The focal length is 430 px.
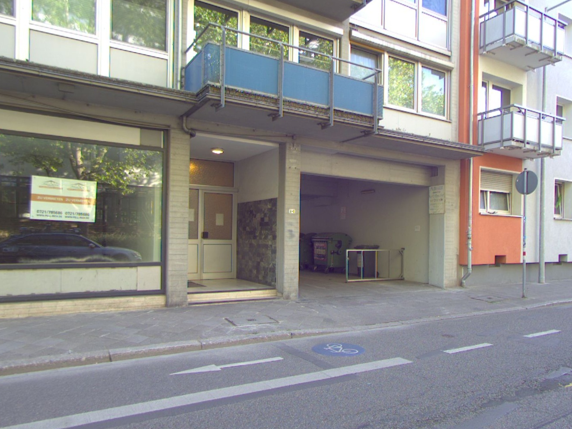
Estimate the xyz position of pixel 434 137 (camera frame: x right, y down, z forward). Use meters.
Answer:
(3.70, -1.83, 10.68)

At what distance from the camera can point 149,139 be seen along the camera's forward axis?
8.12 meters

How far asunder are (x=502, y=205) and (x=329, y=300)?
827 centimetres

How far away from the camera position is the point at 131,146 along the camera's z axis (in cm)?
815

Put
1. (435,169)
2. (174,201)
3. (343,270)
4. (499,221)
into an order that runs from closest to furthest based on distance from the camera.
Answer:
(174,201) < (435,169) < (499,221) < (343,270)

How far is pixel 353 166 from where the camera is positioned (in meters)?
11.2

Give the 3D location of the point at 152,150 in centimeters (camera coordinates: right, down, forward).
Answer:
(-264, -121, 843)

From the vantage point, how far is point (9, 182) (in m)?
16.9

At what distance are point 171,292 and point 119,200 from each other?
16.8 feet

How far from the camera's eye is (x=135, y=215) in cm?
995

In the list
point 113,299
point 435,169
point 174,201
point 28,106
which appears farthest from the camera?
point 435,169

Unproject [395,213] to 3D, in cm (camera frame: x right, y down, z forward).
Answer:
(357, -3, 1390)

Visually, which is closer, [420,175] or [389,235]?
[420,175]

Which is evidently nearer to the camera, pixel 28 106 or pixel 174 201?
pixel 28 106

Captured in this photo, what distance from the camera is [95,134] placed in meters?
7.63

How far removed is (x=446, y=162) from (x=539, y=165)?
412cm

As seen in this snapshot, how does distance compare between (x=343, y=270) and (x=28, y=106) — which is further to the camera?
(x=343, y=270)

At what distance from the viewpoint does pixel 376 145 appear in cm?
1085

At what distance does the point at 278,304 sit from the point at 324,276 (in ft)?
14.9

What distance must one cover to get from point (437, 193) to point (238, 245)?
585cm

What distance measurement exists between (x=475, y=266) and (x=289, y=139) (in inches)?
287

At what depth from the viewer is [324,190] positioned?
53.9ft

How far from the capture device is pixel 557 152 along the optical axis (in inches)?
591
